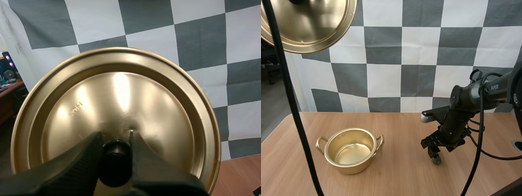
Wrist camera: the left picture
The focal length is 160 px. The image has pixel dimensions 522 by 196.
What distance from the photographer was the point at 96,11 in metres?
0.489

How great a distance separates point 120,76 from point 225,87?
1.710ft

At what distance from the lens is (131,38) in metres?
0.513

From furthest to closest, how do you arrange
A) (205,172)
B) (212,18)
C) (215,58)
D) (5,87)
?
(5,87) > (215,58) > (212,18) > (205,172)

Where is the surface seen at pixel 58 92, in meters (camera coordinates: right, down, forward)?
(-0.075, -0.006, 0.158)

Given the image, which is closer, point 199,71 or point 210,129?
point 210,129

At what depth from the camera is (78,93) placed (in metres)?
0.160

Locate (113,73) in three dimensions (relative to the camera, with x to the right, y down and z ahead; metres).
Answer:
(-0.021, -0.025, 0.163)

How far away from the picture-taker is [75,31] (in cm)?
50.4

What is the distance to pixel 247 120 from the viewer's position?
1.935 ft

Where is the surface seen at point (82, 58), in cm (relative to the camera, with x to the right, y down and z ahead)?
(-5.1, -3.9, 15.8)

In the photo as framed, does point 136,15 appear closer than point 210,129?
No

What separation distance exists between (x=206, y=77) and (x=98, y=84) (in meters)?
0.491

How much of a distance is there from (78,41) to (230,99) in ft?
1.856

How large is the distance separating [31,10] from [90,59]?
1.594 feet

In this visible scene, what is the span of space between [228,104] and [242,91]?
0.062 meters

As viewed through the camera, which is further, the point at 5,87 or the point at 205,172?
the point at 5,87

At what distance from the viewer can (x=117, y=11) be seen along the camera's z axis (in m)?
0.489

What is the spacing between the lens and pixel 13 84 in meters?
2.926

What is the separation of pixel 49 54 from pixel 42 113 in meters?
0.445

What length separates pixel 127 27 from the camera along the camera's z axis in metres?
0.503

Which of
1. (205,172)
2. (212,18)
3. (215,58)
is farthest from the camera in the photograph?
(215,58)

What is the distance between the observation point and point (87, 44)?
0.516 metres
